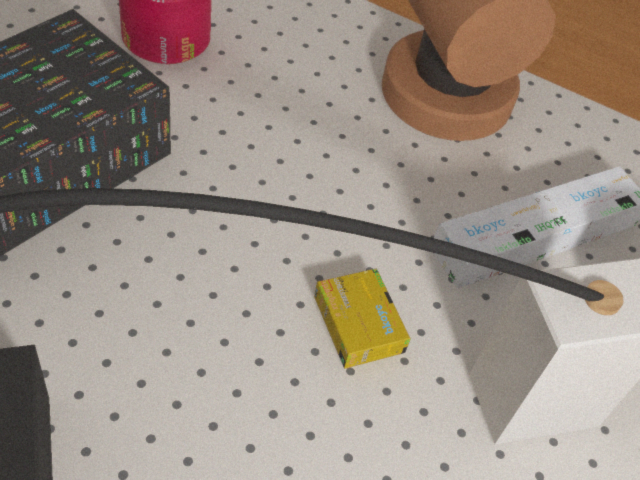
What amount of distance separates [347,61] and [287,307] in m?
0.315

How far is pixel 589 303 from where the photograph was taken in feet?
1.776

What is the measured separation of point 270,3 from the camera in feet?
3.036

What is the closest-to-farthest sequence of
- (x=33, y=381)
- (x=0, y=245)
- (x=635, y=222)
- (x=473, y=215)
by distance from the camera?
(x=33, y=381)
(x=0, y=245)
(x=473, y=215)
(x=635, y=222)

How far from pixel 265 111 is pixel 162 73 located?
0.111 metres

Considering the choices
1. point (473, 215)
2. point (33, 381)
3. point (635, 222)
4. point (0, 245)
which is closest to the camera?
point (33, 381)

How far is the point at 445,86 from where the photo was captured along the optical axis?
2.654 ft

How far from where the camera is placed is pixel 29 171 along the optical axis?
25.30 inches

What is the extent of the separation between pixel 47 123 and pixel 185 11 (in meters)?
0.200

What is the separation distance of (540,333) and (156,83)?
0.374 meters

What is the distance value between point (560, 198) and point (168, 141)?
35.1cm

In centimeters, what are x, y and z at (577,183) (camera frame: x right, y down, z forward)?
(23.1, -5.1, 76.1)

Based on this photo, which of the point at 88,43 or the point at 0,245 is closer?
the point at 0,245

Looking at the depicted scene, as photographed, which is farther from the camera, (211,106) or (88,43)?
(211,106)

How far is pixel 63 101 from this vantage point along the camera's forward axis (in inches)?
26.79

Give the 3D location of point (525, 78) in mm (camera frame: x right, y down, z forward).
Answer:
(218, -171, 900)

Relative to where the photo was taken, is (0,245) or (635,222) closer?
(0,245)

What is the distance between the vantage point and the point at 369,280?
2.240 feet

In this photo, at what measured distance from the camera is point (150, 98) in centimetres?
69.8

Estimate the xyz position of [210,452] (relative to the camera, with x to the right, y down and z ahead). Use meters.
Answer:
(-0.078, 0.151, 0.601)

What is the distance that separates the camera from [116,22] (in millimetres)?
874

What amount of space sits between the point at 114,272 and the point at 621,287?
386 millimetres

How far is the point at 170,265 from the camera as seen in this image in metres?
0.695
